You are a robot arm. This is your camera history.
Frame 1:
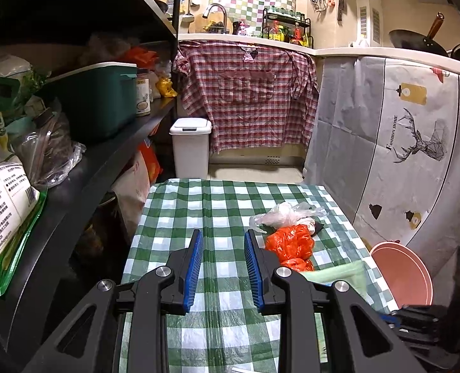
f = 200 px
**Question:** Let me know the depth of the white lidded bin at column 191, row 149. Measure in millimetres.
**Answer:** 908 mm

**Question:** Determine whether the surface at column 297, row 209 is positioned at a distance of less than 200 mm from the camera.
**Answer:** No

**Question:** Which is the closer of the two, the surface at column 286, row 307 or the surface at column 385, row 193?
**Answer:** The surface at column 286, row 307

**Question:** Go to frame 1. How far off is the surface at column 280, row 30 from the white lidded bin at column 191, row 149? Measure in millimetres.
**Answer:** 1269 mm

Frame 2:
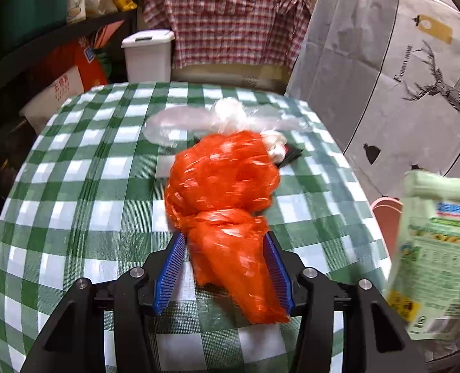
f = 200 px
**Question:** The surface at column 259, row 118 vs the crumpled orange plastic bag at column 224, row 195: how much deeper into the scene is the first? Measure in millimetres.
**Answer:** 82 mm

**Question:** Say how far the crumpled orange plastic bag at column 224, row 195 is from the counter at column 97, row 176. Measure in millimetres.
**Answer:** 144 mm

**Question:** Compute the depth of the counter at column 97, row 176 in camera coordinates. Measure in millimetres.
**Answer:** 172 mm

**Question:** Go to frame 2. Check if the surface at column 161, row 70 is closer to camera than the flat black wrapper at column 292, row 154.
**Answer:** No

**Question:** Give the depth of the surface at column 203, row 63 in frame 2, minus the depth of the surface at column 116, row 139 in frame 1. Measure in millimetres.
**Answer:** 487 mm

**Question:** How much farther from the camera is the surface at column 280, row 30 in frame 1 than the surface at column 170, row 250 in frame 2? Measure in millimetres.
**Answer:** 1068 mm

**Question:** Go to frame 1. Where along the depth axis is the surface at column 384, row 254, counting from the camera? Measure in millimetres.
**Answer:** 392 mm

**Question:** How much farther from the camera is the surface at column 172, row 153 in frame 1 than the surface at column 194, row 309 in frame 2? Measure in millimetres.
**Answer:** 952 mm

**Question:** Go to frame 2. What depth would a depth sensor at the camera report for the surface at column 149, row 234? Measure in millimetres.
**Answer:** 149 mm

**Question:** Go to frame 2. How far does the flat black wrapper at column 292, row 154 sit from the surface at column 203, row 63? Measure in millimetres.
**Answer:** 854 mm

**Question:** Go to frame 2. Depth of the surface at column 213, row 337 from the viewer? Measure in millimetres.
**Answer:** 109 mm

